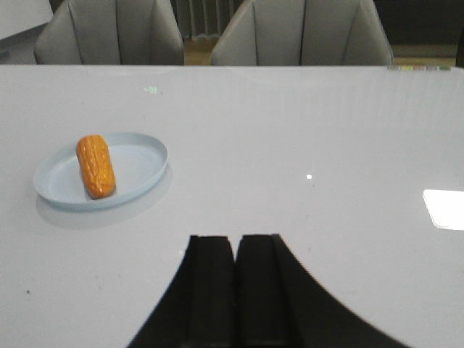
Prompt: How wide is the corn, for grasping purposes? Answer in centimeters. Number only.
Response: 3.9

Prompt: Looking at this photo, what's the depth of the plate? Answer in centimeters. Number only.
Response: 56.9

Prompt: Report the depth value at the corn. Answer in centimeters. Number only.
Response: 50.8

